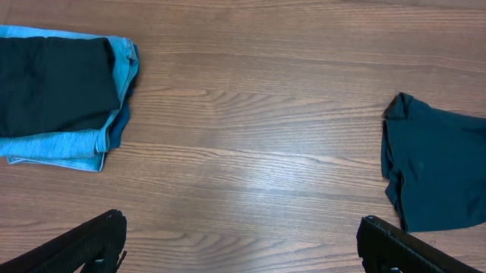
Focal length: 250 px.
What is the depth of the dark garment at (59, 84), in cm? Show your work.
Real size ≈ 15.6 cm
Endpoints: (59, 38), (59, 131)
Size in the image = 131 − 38 = 93 px
Distance from the camera = focal length × real size / size in the image = 250 × 15.6 / 93 = 41.9 cm
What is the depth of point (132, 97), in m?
0.52
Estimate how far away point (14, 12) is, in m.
0.56
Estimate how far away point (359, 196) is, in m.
0.47
